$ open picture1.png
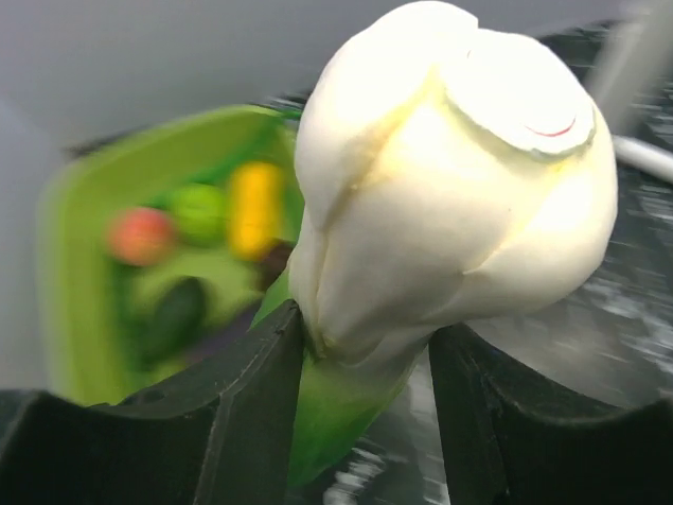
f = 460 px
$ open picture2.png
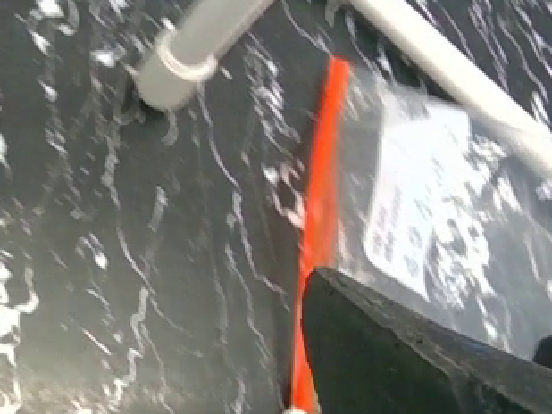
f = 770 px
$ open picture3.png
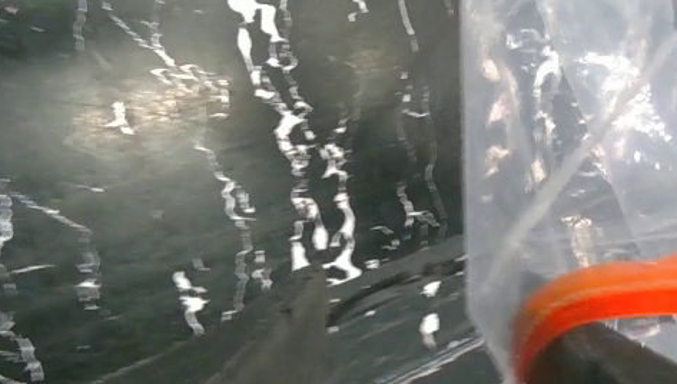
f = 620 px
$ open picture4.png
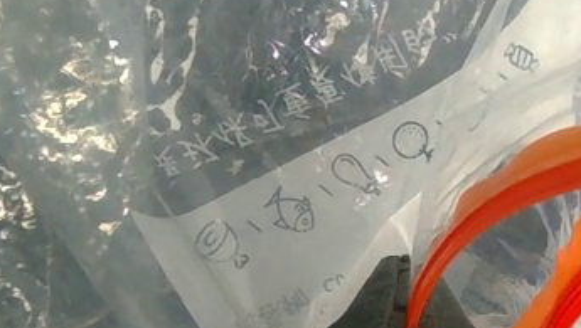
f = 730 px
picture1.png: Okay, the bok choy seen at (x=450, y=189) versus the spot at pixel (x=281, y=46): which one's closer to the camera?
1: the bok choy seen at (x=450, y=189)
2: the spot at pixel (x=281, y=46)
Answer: 1: the bok choy seen at (x=450, y=189)
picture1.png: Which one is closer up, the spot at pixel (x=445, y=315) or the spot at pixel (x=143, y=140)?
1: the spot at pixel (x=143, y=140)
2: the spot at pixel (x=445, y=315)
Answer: 2: the spot at pixel (x=445, y=315)
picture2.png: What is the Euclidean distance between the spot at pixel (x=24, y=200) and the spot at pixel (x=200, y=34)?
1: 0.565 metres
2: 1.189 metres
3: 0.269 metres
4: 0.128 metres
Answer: 4: 0.128 metres
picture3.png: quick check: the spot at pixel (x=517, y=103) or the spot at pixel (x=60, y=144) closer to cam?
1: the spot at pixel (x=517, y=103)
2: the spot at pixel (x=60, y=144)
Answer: 2: the spot at pixel (x=60, y=144)
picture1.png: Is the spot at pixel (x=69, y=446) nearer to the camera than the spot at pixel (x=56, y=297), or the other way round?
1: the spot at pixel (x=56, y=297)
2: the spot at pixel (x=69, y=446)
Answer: 2: the spot at pixel (x=69, y=446)
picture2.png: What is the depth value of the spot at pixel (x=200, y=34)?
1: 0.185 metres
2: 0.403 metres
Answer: 2: 0.403 metres
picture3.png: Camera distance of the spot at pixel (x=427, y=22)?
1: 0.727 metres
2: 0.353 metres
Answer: 2: 0.353 metres
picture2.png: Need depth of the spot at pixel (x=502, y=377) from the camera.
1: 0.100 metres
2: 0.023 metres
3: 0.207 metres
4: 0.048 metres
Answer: 1: 0.100 metres
